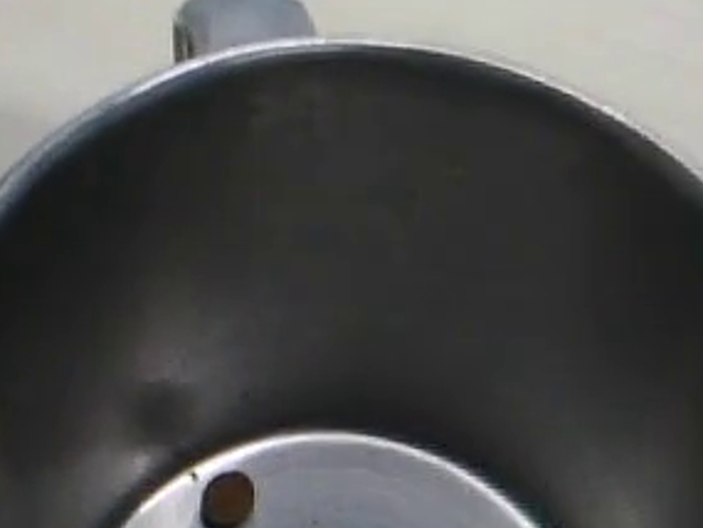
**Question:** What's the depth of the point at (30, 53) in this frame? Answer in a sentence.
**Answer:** In this image, the depth of the point at (30, 53) is roughly 24.3 cm.

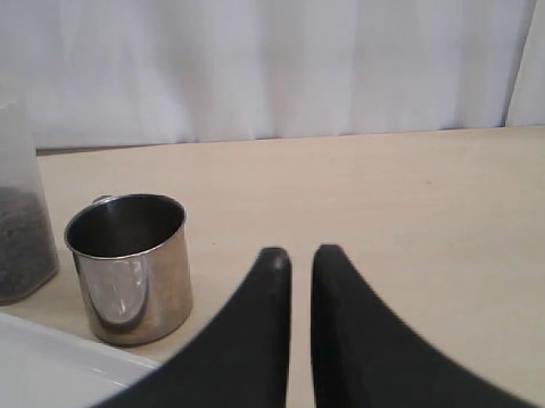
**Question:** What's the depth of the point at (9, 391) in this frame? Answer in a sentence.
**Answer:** In this image, the depth of the point at (9, 391) is roughly 38.3 cm.

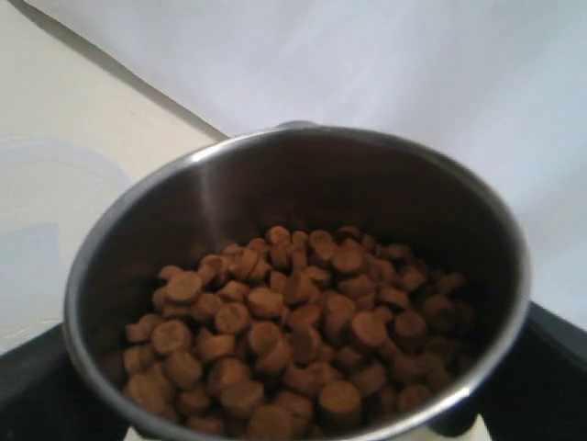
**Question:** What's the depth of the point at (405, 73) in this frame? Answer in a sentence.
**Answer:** In this image, the depth of the point at (405, 73) is roughly 34.6 cm.

